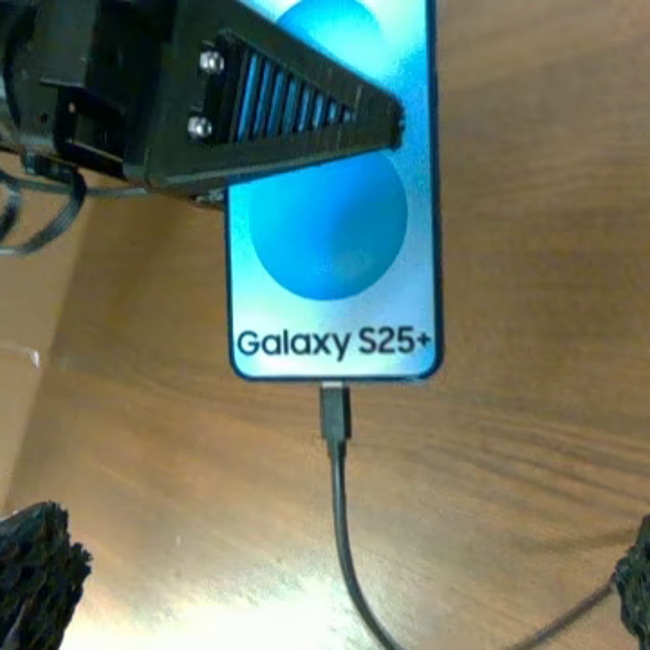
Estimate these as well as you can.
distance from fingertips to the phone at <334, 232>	0.120 m
